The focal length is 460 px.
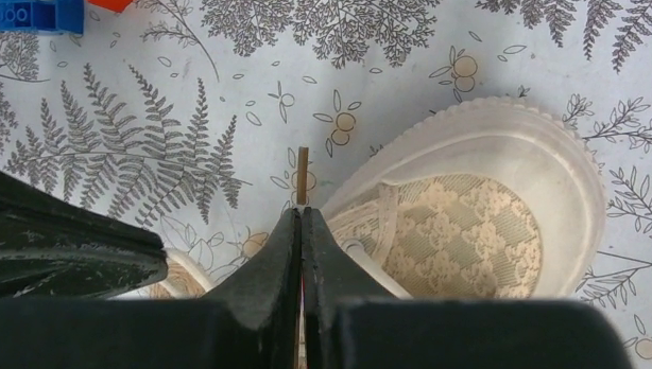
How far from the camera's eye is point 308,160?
233 millimetres

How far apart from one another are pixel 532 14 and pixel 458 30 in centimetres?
3.2

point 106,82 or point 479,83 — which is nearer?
point 479,83

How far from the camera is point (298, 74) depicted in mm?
228

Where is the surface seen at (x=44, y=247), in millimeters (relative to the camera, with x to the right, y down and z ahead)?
(-93, 21, 147)

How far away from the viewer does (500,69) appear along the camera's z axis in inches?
8.22

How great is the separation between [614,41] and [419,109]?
0.086 meters

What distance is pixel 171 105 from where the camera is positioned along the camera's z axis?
9.65 inches

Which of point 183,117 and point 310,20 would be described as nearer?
point 310,20

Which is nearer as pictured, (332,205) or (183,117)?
(332,205)

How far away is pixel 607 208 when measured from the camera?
0.683ft

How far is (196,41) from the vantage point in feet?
0.777

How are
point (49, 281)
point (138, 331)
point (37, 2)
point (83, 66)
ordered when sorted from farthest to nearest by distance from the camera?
point (83, 66) → point (37, 2) → point (49, 281) → point (138, 331)

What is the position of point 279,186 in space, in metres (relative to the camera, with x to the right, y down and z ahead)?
(-0.024, 0.001, 0.239)

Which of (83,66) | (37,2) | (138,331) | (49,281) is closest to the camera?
(138,331)

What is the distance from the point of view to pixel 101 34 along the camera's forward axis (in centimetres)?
24.8

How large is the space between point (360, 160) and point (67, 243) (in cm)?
13.3

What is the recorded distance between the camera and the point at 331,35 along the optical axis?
0.222 meters

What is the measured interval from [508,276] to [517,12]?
4.56 inches

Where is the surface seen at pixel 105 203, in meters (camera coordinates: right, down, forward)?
(-0.129, 0.011, 0.263)

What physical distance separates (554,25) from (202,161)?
182 millimetres

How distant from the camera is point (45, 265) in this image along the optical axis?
0.511ft

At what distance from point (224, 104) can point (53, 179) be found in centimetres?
12.2
